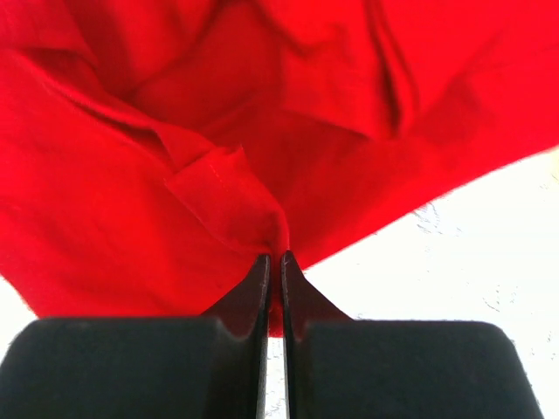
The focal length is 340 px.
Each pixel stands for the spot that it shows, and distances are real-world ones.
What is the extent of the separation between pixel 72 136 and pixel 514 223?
239mm

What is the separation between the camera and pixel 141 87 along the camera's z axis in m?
0.16

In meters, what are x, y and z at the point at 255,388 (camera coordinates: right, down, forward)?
(-0.004, 0.031, 0.061)

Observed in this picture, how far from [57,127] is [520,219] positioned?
0.25 m

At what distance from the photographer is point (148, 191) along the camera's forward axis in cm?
16.8

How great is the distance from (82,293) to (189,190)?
3.83 inches

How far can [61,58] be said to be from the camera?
0.15 meters

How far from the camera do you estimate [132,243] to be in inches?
6.91

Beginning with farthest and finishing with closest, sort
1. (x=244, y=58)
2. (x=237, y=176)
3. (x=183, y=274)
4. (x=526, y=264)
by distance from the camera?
(x=526, y=264) → (x=183, y=274) → (x=244, y=58) → (x=237, y=176)

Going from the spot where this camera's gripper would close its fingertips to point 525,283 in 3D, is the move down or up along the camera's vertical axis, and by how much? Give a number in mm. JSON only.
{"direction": "down", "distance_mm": 24}

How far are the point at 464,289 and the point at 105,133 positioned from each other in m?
0.22

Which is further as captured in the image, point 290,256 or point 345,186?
point 345,186

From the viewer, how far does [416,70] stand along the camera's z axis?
0.15 metres

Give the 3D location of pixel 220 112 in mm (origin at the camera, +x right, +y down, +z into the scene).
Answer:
(-29, -49, 167)

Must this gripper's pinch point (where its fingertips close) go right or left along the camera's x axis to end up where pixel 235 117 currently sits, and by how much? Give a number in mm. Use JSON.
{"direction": "left", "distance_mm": 20}

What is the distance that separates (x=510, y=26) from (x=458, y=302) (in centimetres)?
15.1

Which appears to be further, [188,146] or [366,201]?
[366,201]

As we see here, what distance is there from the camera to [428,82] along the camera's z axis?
153mm

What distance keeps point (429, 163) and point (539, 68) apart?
0.210 ft

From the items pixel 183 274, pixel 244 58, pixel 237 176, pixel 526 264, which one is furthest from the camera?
pixel 526 264

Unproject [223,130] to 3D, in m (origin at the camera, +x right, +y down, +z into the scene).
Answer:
(-0.028, -0.041, 0.169)

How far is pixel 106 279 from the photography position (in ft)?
0.59

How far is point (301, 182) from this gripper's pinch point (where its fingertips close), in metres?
0.05

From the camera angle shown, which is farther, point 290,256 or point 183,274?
point 183,274

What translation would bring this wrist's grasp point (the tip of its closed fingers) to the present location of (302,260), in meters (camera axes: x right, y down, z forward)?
(0.013, 0.006, 0.033)

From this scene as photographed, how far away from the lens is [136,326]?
34 millimetres

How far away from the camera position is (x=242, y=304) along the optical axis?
0.09 meters
